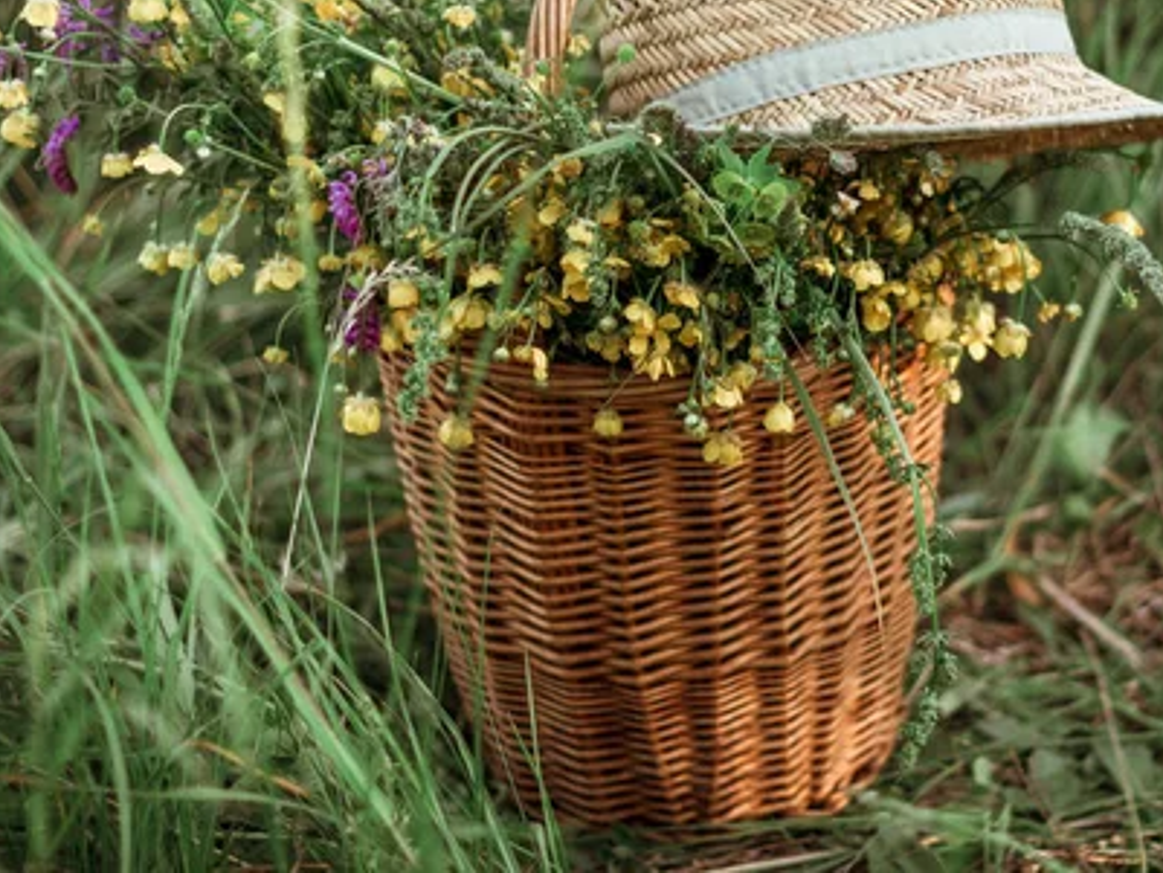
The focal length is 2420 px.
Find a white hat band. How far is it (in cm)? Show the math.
Position in the image: (868, 59)
Edge pixels: (659, 102), (1065, 18)
Size in pixels = √((1065 − 659)² + (102 − 18)²) = 415 px
Real size ≈ 17.4 cm
Depth = focal length × real size ÷ size in pixels = 2420 × 17.4 ÷ 415 = 101.5 cm
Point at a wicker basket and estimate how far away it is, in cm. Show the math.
Position in the image: (668, 596)
Edge pixels: (407, 497), (900, 677)
Size in pixels = √((900 − 407)² + (677 − 497)²) = 525 px
Real size ≈ 23.2 cm
Depth = focal length × real size ÷ size in pixels = 2420 × 23.2 ÷ 525 = 106.9 cm
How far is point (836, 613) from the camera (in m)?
1.094
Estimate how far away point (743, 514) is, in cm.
103.4
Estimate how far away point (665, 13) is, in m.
1.045
